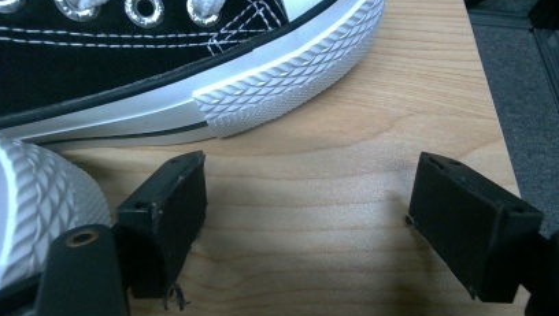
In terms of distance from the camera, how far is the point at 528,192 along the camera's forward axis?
0.778 m

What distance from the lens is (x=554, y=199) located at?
0.770 meters

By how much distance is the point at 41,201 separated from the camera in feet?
0.220

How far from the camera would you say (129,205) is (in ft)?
0.202

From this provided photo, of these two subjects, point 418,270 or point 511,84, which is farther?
point 511,84

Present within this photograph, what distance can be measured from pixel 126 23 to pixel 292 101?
2.29 inches

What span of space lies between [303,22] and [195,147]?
0.202 feet

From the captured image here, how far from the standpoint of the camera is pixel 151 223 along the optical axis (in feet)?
0.199

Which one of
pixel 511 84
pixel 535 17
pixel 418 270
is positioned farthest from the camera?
pixel 535 17

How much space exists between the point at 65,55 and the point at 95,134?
0.098 ft

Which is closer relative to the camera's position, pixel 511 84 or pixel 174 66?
pixel 174 66

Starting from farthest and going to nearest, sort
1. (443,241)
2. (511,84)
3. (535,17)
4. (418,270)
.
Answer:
(535,17), (511,84), (418,270), (443,241)

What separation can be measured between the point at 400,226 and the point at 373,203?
0.039ft

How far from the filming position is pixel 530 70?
0.968 m

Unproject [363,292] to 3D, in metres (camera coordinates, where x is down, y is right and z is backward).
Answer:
(0.043, 0.027, -0.094)

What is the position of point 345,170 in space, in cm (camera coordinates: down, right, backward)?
(0.5, 2.5, -11.4)

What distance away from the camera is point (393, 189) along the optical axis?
0.361ft

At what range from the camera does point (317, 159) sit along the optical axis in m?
0.116

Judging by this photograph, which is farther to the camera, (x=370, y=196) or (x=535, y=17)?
(x=535, y=17)

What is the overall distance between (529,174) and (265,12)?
0.989 meters

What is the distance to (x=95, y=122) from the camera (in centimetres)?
9.5

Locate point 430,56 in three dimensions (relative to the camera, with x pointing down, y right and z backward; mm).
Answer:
(-48, 72, -142)

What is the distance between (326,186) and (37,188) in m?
0.085
